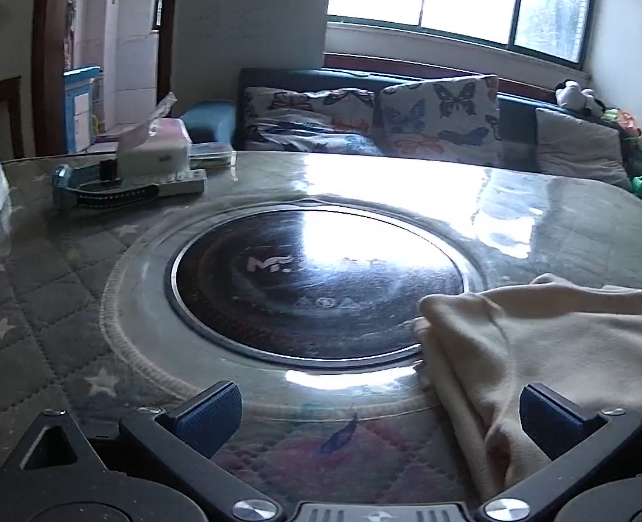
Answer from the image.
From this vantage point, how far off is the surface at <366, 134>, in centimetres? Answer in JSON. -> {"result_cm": 196.5}
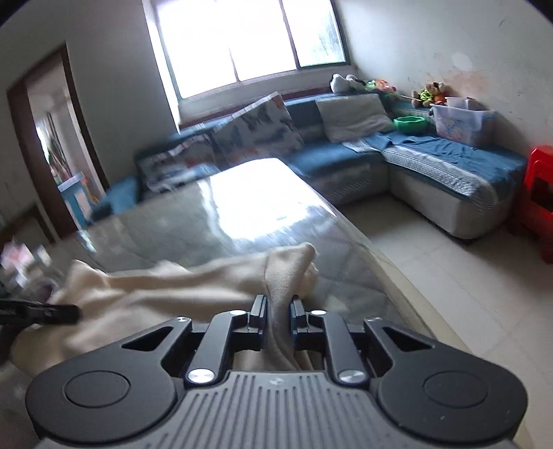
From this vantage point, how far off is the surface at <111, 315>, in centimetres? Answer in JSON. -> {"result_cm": 18.1}
